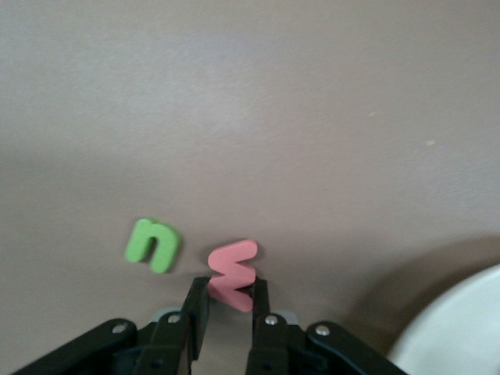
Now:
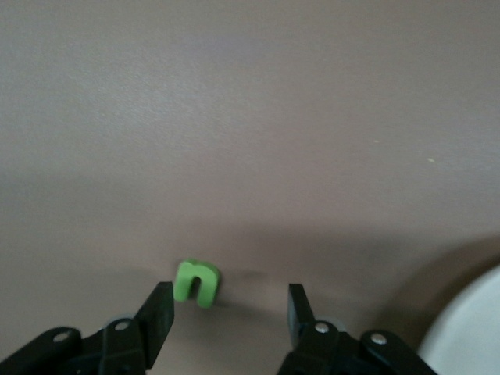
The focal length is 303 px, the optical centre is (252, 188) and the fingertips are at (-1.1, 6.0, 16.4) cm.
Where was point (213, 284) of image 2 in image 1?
[171, 248]
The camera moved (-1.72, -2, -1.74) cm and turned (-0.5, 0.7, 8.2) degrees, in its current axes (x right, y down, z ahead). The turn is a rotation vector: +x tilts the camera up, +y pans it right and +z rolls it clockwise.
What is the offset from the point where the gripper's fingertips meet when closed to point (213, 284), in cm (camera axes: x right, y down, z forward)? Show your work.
In image 1: (171, 248)
Lens distortion: small
Without the rotation = (171, 248) rotated by (0.5, -0.7, -8.2) degrees = (176, 257)
Shift in x = 176 - 213 = -37 px
Pixels from centre = 176 - 252 = -76 px
Depth = (focal length * move right - pixels from centre * move ahead) / shift = (303 * (-1.72) - (-76) * (-1.74)) / (-37) = (-521.16 - 132.24) / (-37) = -653.4 / (-37) = 17.7 cm
Right of the camera = (x - centre x) * depth / focal length = (213 - 252) * 17.7 / 303 = -2.3 cm
Down from the camera = (y - centre y) * depth / focal length = (284 - 188) * 17.7 / 303 = 5.6 cm
Offset = (right, down, depth) - fingertips = (-2.3, 5.6, 17.7) - (-1.1, 6.0, 16.4) = (-1.2, -0.4, 1.3) cm
Between the fingers? maybe
